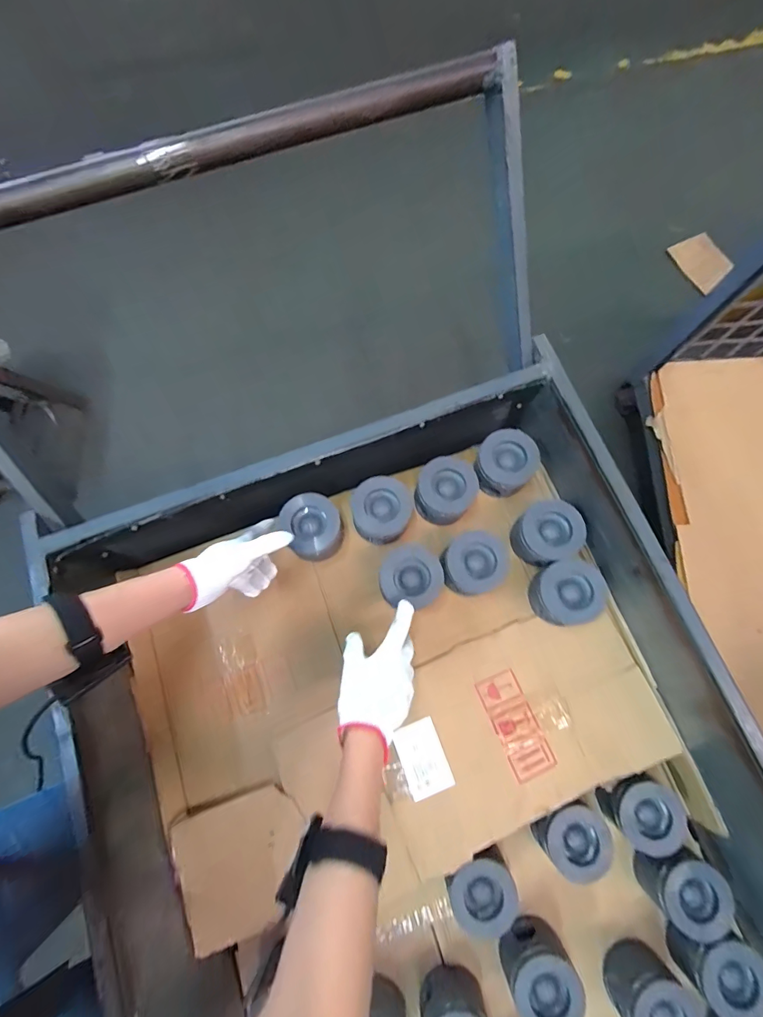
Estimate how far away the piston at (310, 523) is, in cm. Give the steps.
Endpoints: (311, 492), (310, 561)
Real size ≈ 10.6 cm
Size in pixels = sqrt((311 - 310)^2 + (561 - 492)^2) = 69 px
Focal length ≈ 420 px
Depth = focal length * real size / size in pixels = 420 * 10.6 / 69 = 64.5 cm
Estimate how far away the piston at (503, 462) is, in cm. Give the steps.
Endpoints: (507, 428), (507, 496)
Real size ≈ 10.8 cm
Size in pixels = 496 - 428 = 68 px
Depth = focal length * real size / size in pixels = 420 * 10.8 / 68 = 66.7 cm
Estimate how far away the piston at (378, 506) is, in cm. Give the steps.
Endpoints: (381, 476), (381, 544)
Real size ≈ 10.5 cm
Size in pixels = 544 - 476 = 68 px
Depth = focal length * real size / size in pixels = 420 * 10.5 / 68 = 64.9 cm
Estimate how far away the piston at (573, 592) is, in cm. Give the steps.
Endpoints: (528, 592), (608, 592)
Real size ≈ 11.8 cm
Size in pixels = 608 - 528 = 80 px
Depth = focal length * real size / size in pixels = 420 * 11.8 / 80 = 62.0 cm
